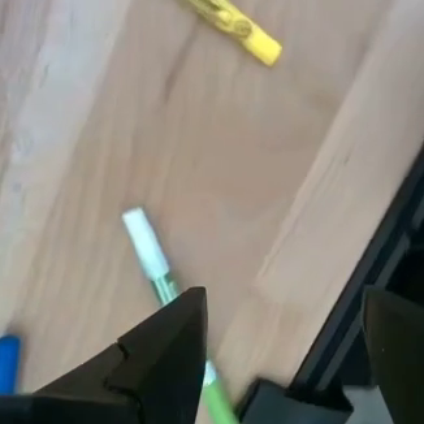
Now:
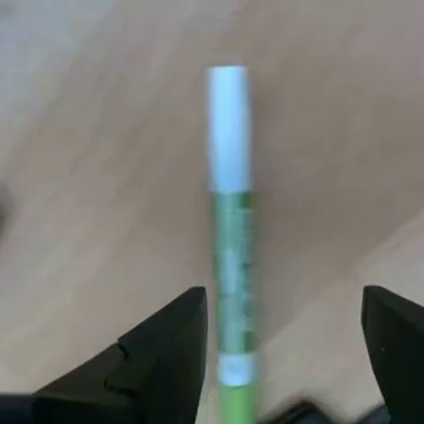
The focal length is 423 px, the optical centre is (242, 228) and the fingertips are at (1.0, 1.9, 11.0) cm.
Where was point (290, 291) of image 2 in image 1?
[219, 314]
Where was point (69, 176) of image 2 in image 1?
[57, 304]
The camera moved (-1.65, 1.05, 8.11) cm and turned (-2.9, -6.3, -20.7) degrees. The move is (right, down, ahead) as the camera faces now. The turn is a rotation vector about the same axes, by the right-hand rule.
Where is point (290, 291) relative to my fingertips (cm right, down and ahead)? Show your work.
Match in image 1: (219, 314)
Lens distortion: small
With the camera's turn undone = (219, 314) rotated by (2.9, 6.3, 20.7) degrees = (240, 287)
Disparity in x = 240 - 290 = -50 px
Pixels from centre = 240 - 242 = -2 px
Depth = (focal length * move right - pixels from centre * move ahead) / disparity = (423 * (-1.65) - (-2) * 8.11) / (-50) = (-697.95 - (-16.22)) / (-50) = -681.73 / (-50) = 13.6 cm
Right of the camera = (x - centre x) * depth / focal length = (290 - 242) * 13.6 / 423 = 1.5 cm
Down from the camera = (y - centre y) * depth / focal length = (291 - 228) * 13.6 / 423 = 2.0 cm
Offset = (right, down, depth) - fingertips = (1.5, 2.0, 13.6) - (1.0, 1.9, 11.0) = (0.5, 0.1, 2.6) cm
Between the fingers? no
